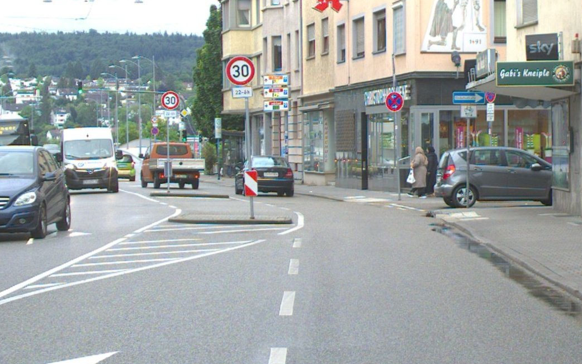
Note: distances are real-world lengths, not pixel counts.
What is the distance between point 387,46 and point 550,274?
44065mm

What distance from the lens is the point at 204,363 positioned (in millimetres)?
13882

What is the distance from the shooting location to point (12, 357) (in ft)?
45.6

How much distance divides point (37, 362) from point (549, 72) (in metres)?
26.3

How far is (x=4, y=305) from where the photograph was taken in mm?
18363

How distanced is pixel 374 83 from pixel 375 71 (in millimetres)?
963

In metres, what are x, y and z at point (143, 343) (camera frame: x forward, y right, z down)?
(15.17, -1.17, 1.27)

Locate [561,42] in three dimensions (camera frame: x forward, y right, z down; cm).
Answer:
(3880, 549, -281)

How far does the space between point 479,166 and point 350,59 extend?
2658 centimetres

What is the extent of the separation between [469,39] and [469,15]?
2.45ft

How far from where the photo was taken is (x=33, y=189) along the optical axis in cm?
3328

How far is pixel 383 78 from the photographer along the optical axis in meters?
68.8

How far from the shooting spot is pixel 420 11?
61.2m

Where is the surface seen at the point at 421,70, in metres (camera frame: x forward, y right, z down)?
(61.35, 4.20, -3.55)

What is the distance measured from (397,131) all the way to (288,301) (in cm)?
4675

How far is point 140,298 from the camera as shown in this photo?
1928cm

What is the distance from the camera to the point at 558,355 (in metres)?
14.5

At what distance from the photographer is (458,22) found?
5995 cm
